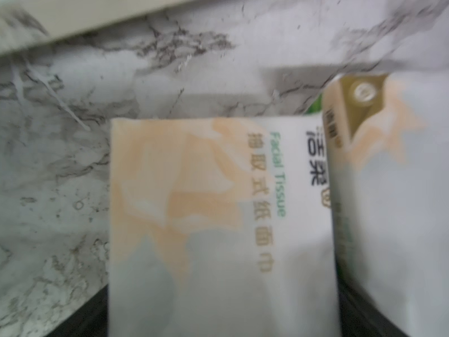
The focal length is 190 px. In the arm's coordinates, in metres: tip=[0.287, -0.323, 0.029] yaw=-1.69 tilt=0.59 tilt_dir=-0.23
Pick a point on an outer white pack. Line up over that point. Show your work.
Outer white pack: pixel (405, 123)
Spot straight below the gripper: (220, 264)
Error right in the image ~ 0.063 m
Error up in the image ~ 0.063 m
Image right, in the arm's axes = (cos(yaw), sin(yaw)) = (cos(-1.69), sin(-1.69)) = (-0.119, -0.993)
Image up, in the arm's axes = (-sin(yaw), cos(yaw)) = (0.993, -0.119)
Move = error right * image right + error up * image up = 0.063 * (-0.119, -0.993) + 0.063 * (0.993, -0.119) = (0.055, -0.070) m
Target = tip + move = (0.287, -0.323) + (0.055, -0.070) = (0.342, -0.393) m
Length of the move = sqrt(0.055**2 + (-0.070)**2) = 0.089 m
Lined up to begin with (within 0.02 m)? 0.089 >= 0.02, so no
